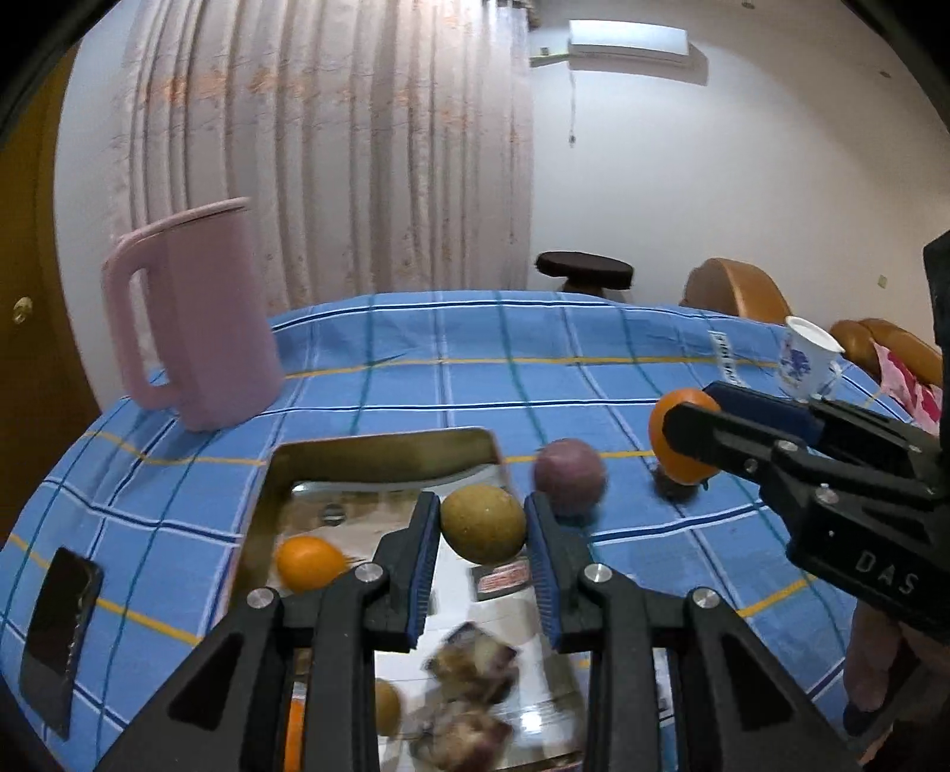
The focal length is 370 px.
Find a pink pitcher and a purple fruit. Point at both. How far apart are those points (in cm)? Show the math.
Pink pitcher: at (196, 321), depth ≈ 25.0 cm
Purple fruit: at (569, 480), depth ≈ 20.9 cm
Difference in the image plane ≈ 33.1 cm
Depth difference = 25.0 − 20.9 = 4.1 cm
Distance = √(difference in the image plane² + depth difference²) = √(33.1² + 4.1²) = 33.4 cm
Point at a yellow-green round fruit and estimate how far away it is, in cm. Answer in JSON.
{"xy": [483, 523], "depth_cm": 10.9}
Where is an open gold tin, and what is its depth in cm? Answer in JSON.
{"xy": [380, 458], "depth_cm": 23.8}
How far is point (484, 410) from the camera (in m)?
0.337
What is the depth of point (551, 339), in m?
0.421
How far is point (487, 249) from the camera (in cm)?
206.2
